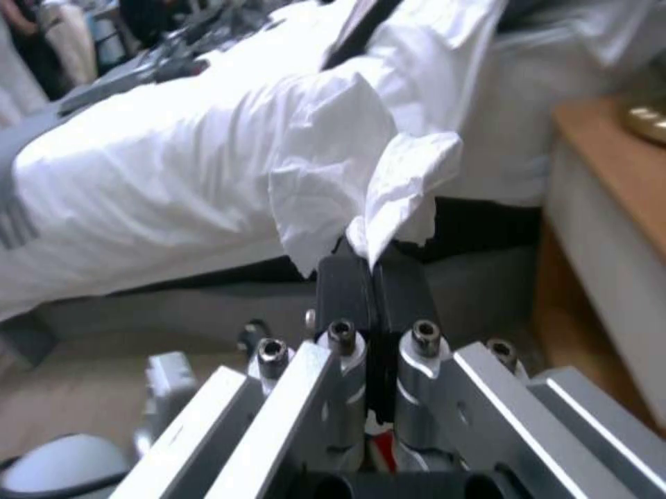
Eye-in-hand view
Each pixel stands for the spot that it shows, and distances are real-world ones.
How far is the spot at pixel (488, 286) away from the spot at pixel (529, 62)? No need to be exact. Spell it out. Thirty-nine centimetres
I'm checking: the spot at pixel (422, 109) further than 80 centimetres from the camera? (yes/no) No
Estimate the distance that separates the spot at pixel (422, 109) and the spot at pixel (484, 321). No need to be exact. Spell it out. Forty-seven centimetres
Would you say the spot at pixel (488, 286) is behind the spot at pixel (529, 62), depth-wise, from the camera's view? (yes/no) Yes
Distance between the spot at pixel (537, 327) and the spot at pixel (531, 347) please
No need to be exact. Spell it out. Five centimetres
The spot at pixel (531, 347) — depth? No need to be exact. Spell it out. Seventy-six centimetres
